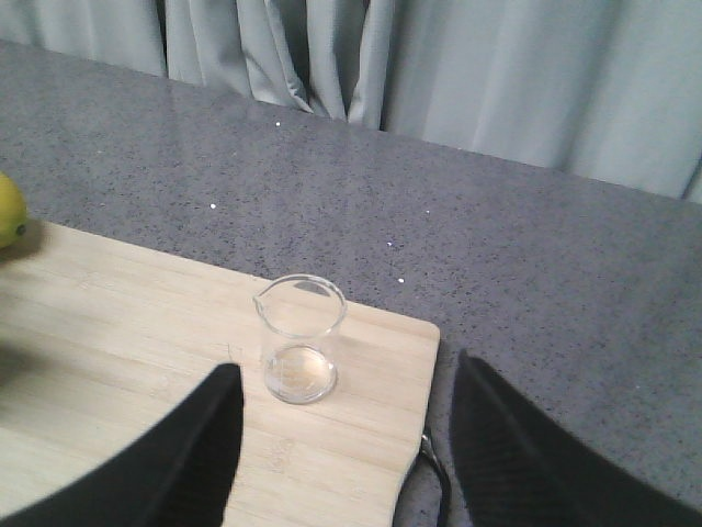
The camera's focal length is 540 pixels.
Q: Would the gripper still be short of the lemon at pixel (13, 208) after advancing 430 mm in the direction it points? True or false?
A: false
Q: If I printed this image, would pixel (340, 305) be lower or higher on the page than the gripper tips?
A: Pixel (340, 305) is higher in the image.
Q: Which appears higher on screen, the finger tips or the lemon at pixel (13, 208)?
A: In the photo, the lemon at pixel (13, 208) appears higher than the finger tips.
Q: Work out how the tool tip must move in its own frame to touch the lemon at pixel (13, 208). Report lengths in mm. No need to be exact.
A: Shift 226 mm left, 30 mm down and 256 mm forward.
